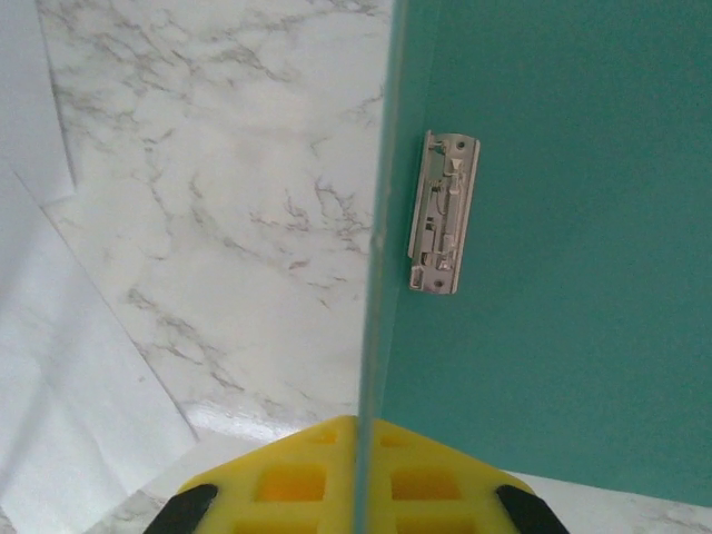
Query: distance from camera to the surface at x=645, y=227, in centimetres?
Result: 24.8 cm
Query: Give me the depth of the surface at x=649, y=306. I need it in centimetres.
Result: 25.0 cm
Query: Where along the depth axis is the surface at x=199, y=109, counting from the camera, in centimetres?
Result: 33.3 cm
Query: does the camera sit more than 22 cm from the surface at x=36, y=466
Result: yes
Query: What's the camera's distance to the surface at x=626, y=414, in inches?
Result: 10.3 in
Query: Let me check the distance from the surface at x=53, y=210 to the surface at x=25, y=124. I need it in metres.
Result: 0.080 m
